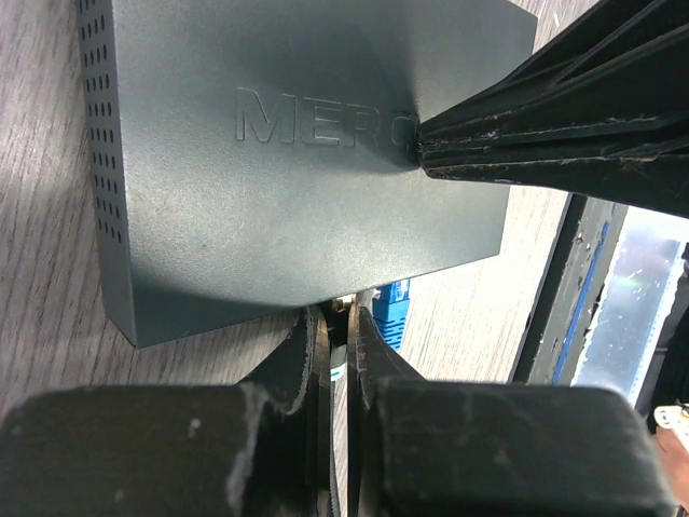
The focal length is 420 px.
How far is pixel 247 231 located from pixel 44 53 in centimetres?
5.5

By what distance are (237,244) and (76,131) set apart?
0.043m

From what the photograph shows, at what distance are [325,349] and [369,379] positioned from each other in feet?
0.071

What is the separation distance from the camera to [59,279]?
98 millimetres

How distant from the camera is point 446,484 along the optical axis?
0.097 ft

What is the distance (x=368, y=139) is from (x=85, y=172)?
72 millimetres

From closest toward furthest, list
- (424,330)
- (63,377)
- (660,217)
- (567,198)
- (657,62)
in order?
(657,62) → (63,377) → (424,330) → (567,198) → (660,217)

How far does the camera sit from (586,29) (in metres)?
0.115

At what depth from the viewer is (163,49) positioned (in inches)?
3.14

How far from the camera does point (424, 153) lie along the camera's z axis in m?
0.131

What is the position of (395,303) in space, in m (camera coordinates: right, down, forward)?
(0.019, 0.017, 0.163)

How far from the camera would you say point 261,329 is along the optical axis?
0.142 metres

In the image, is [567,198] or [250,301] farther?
[567,198]

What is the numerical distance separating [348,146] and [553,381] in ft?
1.143

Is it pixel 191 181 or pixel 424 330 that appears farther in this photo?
pixel 424 330

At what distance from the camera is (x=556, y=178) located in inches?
4.09

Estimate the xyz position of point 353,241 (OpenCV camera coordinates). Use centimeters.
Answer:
(0.3, -0.5, 12.7)

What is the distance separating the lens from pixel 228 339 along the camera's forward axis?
134mm

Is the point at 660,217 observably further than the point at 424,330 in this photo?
Yes

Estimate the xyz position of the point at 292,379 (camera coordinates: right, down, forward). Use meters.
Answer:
(-0.010, 0.023, 0.081)

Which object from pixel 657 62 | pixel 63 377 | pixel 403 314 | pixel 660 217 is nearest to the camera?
pixel 657 62

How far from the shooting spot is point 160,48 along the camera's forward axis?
7.9cm

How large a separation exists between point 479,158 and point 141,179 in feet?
0.280
